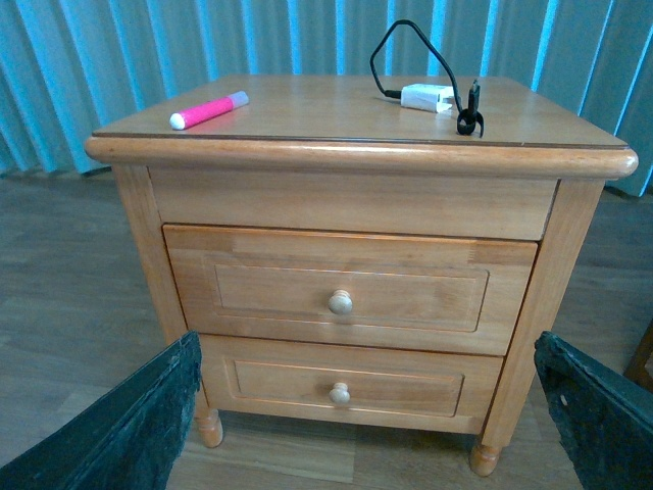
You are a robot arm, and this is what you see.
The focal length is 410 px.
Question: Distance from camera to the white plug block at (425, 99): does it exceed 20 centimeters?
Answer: yes

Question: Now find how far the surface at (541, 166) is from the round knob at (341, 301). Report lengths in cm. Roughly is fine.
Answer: It's about 22 centimeters.

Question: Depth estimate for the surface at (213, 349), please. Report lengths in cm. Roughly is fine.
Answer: Roughly 50 centimeters from the viewpoint.

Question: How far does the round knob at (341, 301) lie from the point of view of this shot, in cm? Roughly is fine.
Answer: Roughly 41 centimeters.

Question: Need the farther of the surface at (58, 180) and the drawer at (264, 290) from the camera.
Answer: It's the surface at (58, 180).

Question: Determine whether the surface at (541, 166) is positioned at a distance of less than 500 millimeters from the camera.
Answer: yes

